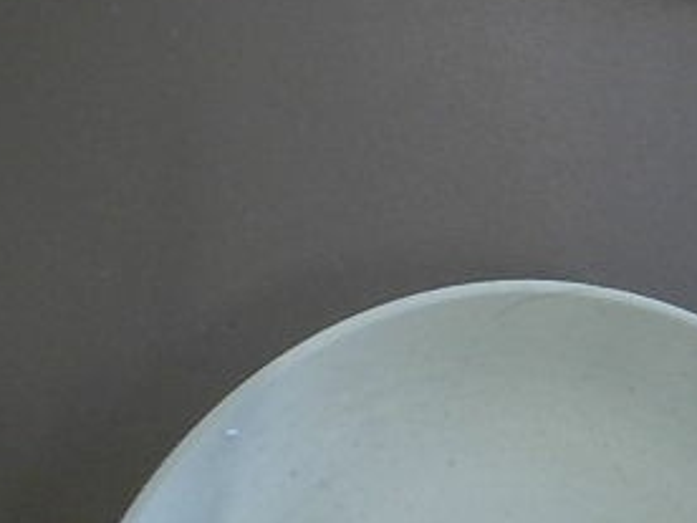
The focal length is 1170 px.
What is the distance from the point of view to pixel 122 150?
286 mm

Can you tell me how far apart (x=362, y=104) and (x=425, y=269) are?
0.046 m

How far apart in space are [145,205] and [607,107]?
12.6cm

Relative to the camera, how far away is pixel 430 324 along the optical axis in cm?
26.0

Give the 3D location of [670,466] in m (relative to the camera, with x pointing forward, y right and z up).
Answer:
(0.280, 0.077, -0.049)

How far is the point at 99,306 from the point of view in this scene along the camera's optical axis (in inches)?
10.79

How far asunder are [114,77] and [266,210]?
1.98 inches

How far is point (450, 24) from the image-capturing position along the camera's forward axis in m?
0.313

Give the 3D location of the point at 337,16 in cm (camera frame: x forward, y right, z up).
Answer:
(30.8, -0.3, 6.5)

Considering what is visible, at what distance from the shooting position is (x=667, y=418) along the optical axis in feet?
0.921

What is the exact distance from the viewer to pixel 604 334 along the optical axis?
272mm

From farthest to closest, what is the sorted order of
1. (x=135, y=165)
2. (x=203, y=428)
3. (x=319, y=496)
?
(x=135, y=165), (x=319, y=496), (x=203, y=428)

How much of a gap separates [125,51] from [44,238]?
52 mm

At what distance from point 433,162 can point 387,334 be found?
0.061 m

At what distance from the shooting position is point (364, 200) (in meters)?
0.293

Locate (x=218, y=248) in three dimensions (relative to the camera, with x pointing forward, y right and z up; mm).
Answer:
(283, -31, 3)

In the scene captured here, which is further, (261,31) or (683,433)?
(261,31)

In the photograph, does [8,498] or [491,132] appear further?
[491,132]

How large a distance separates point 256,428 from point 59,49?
111mm

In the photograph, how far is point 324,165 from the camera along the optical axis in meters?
0.294

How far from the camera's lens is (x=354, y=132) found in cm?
29.8

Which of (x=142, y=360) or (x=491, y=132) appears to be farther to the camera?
(x=491, y=132)

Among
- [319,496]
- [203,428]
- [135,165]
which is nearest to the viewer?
[203,428]
